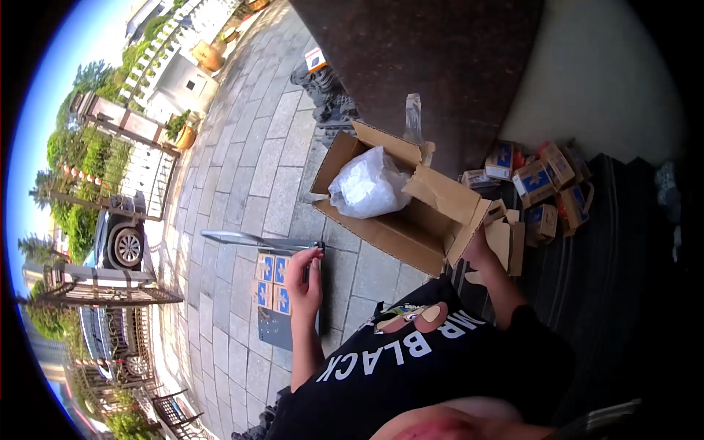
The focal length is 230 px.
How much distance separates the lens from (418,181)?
0.289 m

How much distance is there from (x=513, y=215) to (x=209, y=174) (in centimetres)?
303.8

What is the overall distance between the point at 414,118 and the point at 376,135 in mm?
63

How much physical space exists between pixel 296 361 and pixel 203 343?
2668 millimetres

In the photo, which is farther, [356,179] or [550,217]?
[550,217]

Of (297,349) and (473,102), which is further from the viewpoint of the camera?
(473,102)

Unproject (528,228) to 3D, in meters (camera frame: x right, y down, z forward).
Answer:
(0.925, 0.064, 0.939)

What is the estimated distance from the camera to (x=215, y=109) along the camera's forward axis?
8.716ft

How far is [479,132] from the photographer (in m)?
0.817

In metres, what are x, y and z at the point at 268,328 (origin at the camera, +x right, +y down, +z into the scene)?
(-0.693, 0.910, 1.575)

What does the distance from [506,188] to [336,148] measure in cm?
121.5

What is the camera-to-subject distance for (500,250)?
2.936 feet

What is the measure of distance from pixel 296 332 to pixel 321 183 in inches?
11.79

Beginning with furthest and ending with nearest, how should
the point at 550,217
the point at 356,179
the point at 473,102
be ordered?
the point at 550,217 → the point at 473,102 → the point at 356,179

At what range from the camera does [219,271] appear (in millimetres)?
2085

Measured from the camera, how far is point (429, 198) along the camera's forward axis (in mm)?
278

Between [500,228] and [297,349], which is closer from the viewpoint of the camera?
[297,349]

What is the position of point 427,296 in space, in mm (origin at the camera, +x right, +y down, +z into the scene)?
(237, 260, 673)

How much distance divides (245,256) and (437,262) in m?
2.081

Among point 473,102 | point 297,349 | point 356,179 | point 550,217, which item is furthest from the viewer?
point 550,217

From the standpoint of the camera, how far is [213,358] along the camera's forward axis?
1.903 m

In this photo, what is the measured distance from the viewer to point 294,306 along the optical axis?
39.1 cm

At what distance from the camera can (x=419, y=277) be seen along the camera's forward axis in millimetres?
1421
